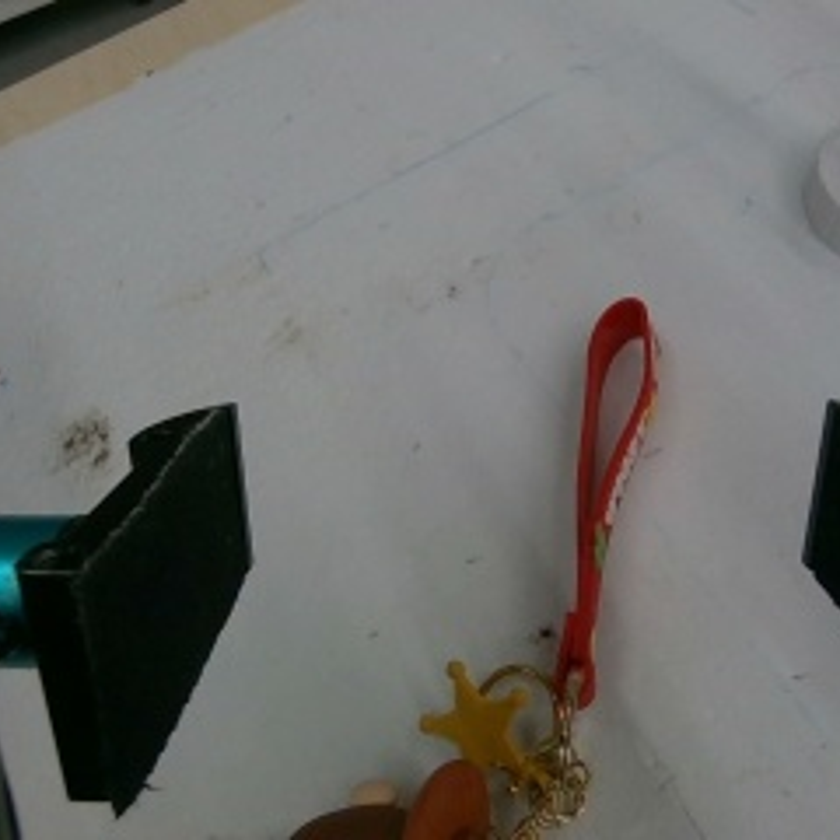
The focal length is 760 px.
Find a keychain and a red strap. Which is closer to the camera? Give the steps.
Keychain: pixel (547, 775), depth ≈ 16.2 cm
Red strap: pixel (624, 323), depth ≈ 21.3 cm
Compare the depths: 16.2 < 21.3
Closer: keychain
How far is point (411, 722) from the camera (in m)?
0.182
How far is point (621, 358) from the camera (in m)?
0.223
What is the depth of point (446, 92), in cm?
30.1
